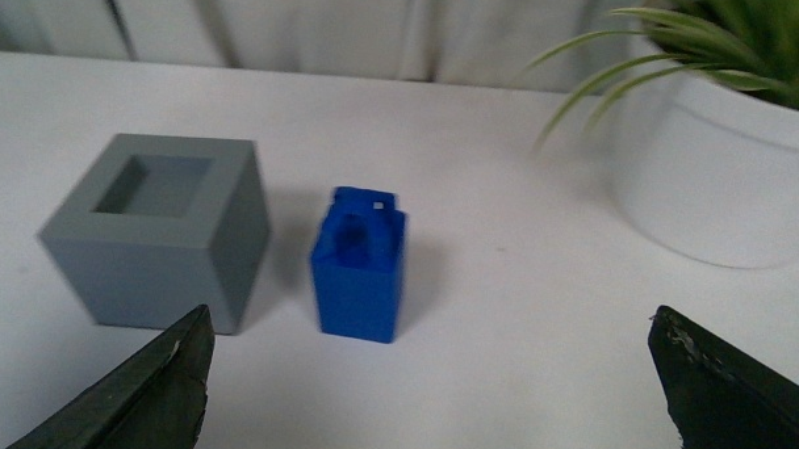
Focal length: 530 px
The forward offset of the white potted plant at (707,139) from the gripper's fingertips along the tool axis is twenty-one centimetres.
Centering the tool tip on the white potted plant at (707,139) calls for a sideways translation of eighteen centimetres to the right.
